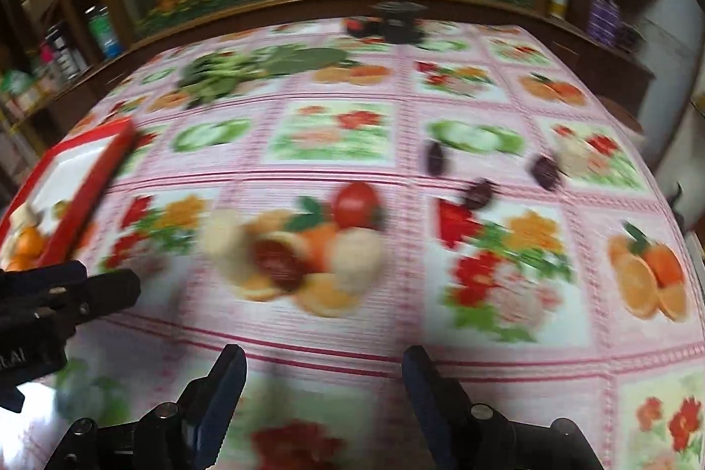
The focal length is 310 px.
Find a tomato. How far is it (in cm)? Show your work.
Location: (355, 206)
Edges: (331, 205), (380, 205)
Size in pixels = 380 - 331 = 49 px
Actual size ~ 2.6 cm
Depth = focal length * actual size / size in pixels = 310 * 2.6 / 49 = 16.4 cm
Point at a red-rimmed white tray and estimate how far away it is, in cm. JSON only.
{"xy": [73, 172], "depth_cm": 29.3}
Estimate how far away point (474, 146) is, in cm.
20.6
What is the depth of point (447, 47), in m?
0.32
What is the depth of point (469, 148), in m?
0.20
